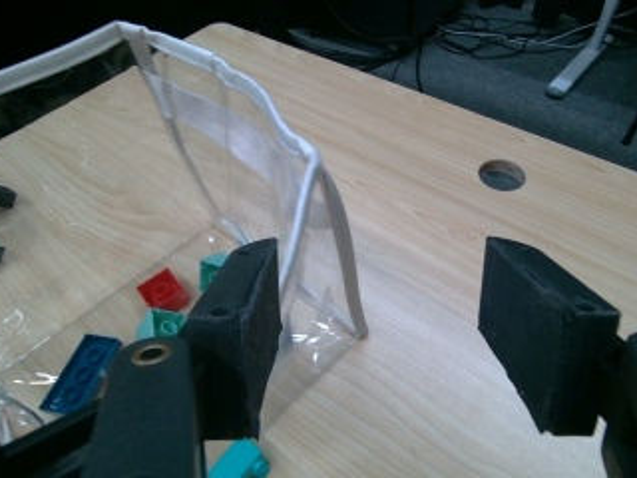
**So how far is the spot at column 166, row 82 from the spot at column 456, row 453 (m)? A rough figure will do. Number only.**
0.33

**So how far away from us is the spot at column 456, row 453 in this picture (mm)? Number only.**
295

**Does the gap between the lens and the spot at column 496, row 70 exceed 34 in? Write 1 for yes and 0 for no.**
1

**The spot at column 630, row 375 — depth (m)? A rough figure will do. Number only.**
0.06

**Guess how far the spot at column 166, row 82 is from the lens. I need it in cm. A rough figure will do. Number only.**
30

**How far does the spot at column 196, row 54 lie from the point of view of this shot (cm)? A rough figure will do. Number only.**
26

